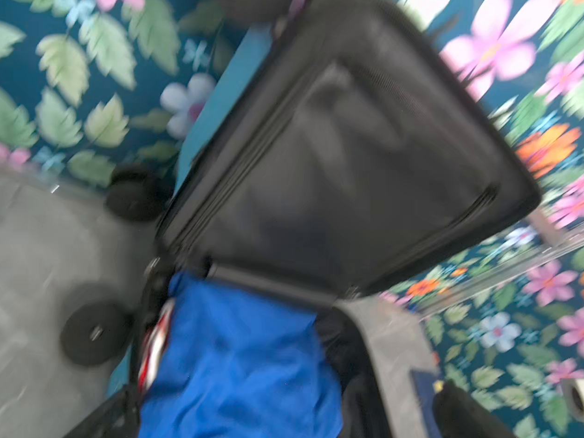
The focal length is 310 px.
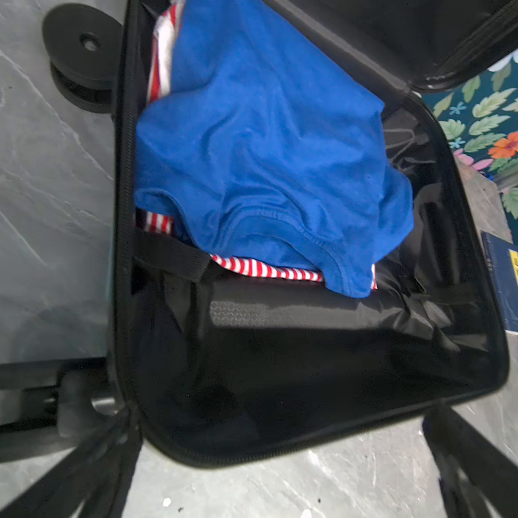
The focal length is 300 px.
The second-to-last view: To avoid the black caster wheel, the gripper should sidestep right.
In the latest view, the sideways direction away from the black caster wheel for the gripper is right.
